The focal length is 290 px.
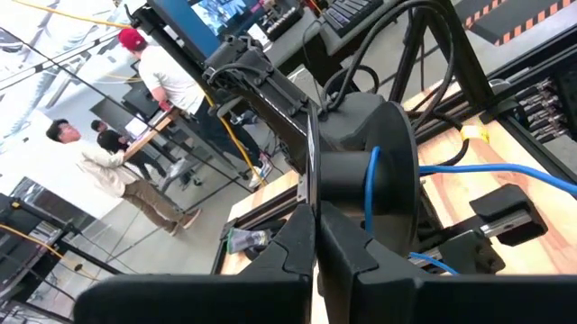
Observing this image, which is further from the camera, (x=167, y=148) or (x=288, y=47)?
(x=167, y=148)

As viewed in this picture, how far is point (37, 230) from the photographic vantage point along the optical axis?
218.2 cm

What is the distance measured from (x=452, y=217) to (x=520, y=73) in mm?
321

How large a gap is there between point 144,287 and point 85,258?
316.2cm

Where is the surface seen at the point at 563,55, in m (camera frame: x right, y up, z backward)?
(0.469, 0.189, -0.498)

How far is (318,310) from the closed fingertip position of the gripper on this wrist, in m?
0.463

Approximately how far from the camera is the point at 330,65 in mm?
966

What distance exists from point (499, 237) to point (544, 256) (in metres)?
0.209

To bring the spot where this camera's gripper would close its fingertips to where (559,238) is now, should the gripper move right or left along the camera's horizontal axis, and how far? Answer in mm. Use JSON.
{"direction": "right", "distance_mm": 317}

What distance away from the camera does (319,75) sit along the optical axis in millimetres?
984

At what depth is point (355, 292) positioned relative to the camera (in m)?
0.061

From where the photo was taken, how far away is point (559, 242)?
0.348 m

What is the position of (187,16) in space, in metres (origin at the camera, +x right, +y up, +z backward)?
(-0.306, 0.443, -0.865)

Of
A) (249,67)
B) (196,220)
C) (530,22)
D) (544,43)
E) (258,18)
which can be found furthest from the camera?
(196,220)

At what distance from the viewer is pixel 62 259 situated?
7.631ft

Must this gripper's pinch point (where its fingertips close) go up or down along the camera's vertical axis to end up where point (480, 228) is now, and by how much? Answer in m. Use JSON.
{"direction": "down", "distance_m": 0.028}

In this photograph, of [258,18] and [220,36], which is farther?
[258,18]

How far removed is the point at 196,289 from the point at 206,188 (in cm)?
365.1

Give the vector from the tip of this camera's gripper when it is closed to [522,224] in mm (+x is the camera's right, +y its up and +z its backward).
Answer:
(152, -23, -92)

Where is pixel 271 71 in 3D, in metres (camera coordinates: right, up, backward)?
(-0.025, 0.123, -0.386)

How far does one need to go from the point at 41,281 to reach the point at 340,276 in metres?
2.979

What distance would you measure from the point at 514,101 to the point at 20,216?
9.614 ft

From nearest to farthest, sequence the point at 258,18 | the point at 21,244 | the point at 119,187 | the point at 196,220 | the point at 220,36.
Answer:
the point at 220,36
the point at 258,18
the point at 21,244
the point at 119,187
the point at 196,220

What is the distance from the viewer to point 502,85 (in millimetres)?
532

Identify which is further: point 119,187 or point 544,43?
point 119,187

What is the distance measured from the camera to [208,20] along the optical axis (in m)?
0.940

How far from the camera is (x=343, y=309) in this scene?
0.071 metres
